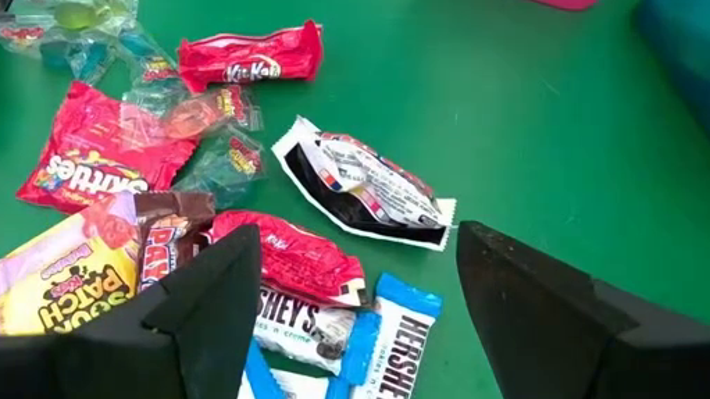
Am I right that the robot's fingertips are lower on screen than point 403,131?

Yes.

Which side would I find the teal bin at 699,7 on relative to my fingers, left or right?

Right.

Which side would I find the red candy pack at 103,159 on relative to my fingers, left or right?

Left.

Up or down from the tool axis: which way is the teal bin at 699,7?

Up.

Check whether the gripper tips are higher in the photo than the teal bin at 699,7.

No.

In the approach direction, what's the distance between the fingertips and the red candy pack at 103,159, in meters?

0.137 m.

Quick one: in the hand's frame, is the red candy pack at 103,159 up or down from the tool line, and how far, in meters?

Down: 0.023 m.

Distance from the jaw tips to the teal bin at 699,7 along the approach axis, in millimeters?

161 mm.

